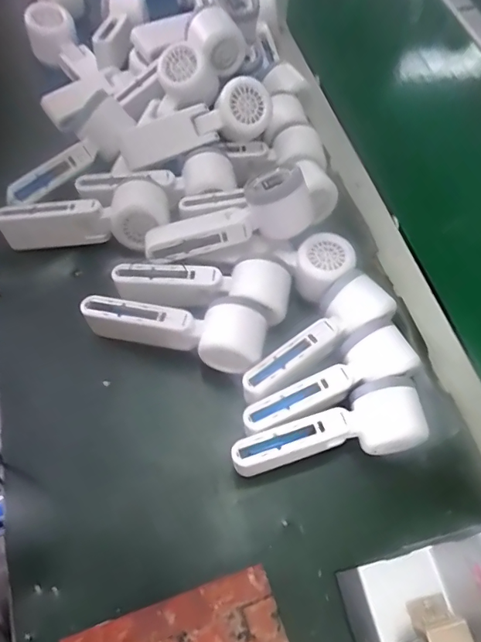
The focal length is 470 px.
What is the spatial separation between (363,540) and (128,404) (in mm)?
237

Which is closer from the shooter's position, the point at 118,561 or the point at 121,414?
the point at 118,561

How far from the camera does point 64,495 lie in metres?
0.38

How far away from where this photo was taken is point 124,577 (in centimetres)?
35.5

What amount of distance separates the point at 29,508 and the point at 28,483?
21 mm

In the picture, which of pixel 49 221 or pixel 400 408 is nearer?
pixel 400 408

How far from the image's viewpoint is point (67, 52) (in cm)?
58.7

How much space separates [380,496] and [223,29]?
51.3 centimetres

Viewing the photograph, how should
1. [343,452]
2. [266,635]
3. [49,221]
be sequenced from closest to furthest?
[266,635] → [343,452] → [49,221]

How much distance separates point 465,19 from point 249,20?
0.44 meters

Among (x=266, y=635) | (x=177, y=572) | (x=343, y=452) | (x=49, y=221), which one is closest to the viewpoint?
(x=266, y=635)

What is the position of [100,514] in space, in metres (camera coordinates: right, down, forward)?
(-0.114, 0.159, 0.378)

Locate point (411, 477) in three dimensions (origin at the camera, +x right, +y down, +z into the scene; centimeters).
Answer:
(15.1, 13.9, 39.2)

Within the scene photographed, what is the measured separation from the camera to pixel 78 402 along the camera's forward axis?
422mm

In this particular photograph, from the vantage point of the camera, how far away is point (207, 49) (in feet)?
1.75

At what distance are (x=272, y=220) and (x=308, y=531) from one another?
11.44 inches

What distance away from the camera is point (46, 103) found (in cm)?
54.4

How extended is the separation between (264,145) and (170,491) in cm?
38.1

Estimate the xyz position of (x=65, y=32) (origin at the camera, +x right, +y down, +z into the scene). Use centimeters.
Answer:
(-20.0, -33.0, 58.9)

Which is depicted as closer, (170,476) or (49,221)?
(170,476)

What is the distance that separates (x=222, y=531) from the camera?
372mm

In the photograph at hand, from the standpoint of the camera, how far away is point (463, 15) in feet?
2.61

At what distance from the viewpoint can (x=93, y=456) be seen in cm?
40.0
